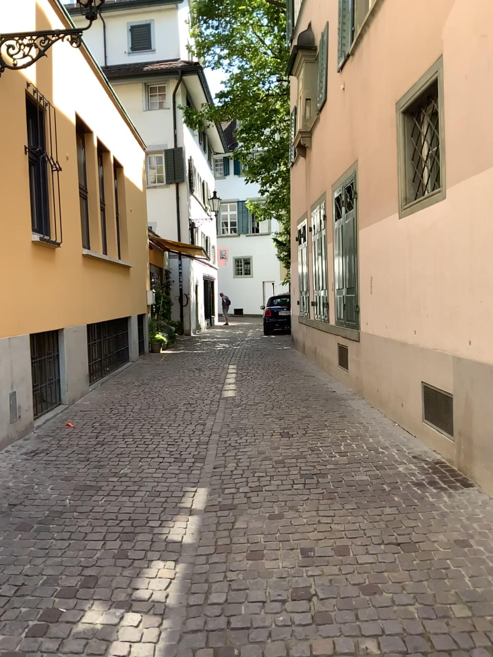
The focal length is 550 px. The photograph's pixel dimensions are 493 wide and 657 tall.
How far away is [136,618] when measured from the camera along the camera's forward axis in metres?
2.50

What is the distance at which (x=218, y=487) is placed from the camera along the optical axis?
4.07 m

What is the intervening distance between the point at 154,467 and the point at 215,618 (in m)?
2.16

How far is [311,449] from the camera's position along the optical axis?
16.1ft

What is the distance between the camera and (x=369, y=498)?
372 cm

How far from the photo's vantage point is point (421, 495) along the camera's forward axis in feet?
12.2

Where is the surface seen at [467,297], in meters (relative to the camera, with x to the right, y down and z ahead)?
(1.60, -0.21, 3.97)

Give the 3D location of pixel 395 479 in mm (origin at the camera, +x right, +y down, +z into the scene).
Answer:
(1091, 1132, 4023)

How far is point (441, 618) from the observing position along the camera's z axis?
93.3 inches

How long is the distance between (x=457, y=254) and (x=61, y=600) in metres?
3.43

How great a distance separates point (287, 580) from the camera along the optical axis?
2.75 m

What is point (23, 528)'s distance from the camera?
340cm

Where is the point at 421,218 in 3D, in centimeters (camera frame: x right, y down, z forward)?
(151, -94, 473)

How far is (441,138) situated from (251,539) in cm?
325

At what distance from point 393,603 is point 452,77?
3.55 meters

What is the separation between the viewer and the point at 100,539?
326cm

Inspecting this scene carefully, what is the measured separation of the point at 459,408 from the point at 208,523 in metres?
2.09
